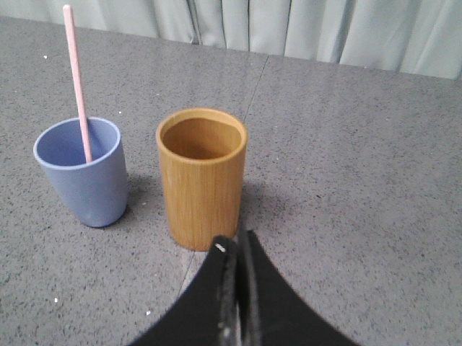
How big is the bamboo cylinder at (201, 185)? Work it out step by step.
Actual span ≈ 14.6 cm
Edge pixels: (201, 108), (201, 250)
Span in the image = 250 - 108 = 142 px
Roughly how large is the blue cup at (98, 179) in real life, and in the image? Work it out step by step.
Actual span ≈ 11.6 cm
Edge pixels: (63, 121), (121, 215)
Span in the image = √((121 - 63)² + (215 - 121)²) = 110 px
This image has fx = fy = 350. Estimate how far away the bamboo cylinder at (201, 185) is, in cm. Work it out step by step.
Distance from the camera = focal length · actual span / span in the image = 350 · 14.6 / 142 = 36.0 cm
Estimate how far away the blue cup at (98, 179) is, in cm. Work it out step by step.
Distance from the camera = focal length · actual span / span in the image = 350 · 11.6 / 110 = 36.9 cm
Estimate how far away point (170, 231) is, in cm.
38.3
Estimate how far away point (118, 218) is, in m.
0.401
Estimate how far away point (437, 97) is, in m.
0.610
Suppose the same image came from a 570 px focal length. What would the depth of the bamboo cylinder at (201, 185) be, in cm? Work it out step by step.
Distance from the camera = focal length · actual span / span in the image = 570 · 14.6 / 142 = 58.6 cm
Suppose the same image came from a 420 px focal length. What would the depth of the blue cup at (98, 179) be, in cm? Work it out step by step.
Distance from the camera = focal length · actual span / span in the image = 420 · 11.6 / 110 = 44.3 cm
